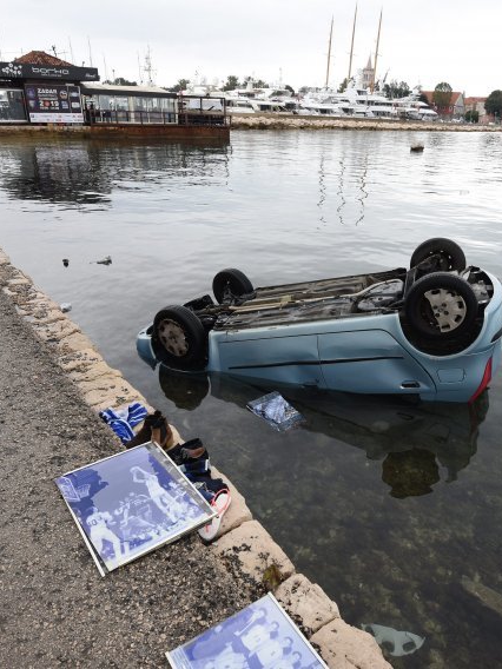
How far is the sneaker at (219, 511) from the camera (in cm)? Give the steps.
Opposite edges: (226, 488), (204, 541)
Actual size across the view ≈ 39.3 cm
Size in the image = √((226 − 204)² + (541 − 488)²) = 57 px
Focal length ≈ 490 px
Distance from the camera = focal length × actual size / size in the image = 490 × 39.3 / 57 = 337.8 cm
